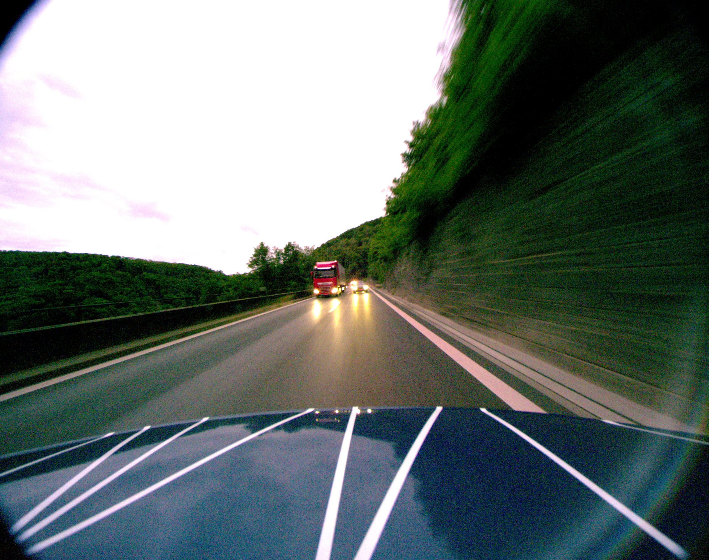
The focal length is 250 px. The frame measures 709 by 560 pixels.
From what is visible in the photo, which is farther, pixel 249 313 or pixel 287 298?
pixel 287 298

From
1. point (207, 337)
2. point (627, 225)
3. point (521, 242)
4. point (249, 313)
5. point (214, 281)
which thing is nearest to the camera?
point (627, 225)

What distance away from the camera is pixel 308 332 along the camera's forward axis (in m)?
8.34

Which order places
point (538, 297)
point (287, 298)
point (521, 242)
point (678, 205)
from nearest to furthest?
point (678, 205), point (538, 297), point (521, 242), point (287, 298)

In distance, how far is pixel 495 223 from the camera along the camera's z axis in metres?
6.67

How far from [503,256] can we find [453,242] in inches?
157

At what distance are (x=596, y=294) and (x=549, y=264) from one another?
1.13 meters

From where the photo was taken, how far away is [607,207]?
11.8ft

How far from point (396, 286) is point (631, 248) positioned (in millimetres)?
19763

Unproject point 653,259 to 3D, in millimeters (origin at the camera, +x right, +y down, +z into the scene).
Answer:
(3445, -268, 2884)

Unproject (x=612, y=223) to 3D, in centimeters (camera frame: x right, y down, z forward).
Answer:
(355, -82, 345)

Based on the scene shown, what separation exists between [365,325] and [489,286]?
4455 mm

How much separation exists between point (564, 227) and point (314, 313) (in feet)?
36.9

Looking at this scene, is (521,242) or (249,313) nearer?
(521,242)

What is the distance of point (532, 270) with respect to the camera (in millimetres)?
4825

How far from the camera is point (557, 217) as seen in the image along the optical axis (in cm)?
453

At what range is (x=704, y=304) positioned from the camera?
2352mm

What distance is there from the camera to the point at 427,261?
13.2 m

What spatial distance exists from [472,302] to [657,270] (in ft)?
14.1

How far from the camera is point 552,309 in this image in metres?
4.14

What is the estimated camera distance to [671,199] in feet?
9.15

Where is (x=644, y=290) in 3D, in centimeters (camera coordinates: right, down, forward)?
(331, 9, 285)

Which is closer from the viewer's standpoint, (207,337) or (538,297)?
(538,297)
